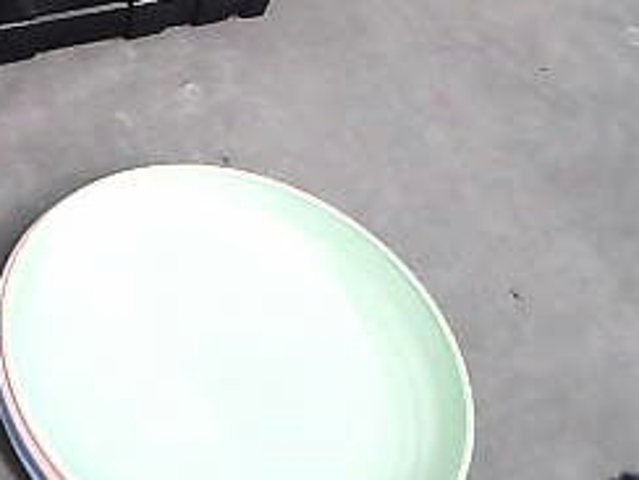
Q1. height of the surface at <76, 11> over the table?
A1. 21 millimetres.

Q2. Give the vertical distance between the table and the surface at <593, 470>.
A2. 0 millimetres.

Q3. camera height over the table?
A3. 425 millimetres.

